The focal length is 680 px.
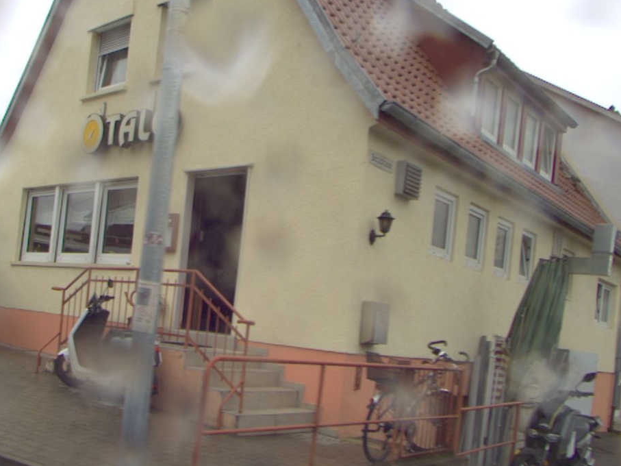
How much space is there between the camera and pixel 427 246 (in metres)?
8.95

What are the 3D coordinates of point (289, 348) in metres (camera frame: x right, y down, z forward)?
(-0.25, 1.32, 7.99)

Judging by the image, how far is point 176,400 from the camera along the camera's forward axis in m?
7.12

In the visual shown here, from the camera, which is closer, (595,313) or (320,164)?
(320,164)

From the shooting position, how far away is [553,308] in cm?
961

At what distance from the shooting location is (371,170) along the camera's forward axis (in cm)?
790

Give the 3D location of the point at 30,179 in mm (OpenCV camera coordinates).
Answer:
(-5103, -965, 11925)

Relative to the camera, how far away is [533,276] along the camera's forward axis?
12284 mm

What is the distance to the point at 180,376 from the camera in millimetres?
7140

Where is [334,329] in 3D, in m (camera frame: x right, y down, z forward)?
(0.26, 1.05, 7.69)

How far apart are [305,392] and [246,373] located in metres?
1.15

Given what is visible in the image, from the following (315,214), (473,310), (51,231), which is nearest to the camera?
(315,214)

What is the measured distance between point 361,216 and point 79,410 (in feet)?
12.1

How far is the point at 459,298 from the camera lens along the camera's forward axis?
979 centimetres

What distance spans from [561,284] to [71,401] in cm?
658

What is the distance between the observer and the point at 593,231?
13.5 metres

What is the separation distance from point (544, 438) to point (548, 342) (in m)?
2.41

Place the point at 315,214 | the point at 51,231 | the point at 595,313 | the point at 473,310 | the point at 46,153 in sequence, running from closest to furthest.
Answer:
the point at 315,214
the point at 473,310
the point at 46,153
the point at 51,231
the point at 595,313

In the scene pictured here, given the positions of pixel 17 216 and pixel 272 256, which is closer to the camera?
pixel 272 256

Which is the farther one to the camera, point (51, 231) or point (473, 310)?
point (51, 231)

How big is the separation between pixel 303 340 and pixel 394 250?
150 centimetres

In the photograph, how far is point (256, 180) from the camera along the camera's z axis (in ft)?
28.5

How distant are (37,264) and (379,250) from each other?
6.48 m
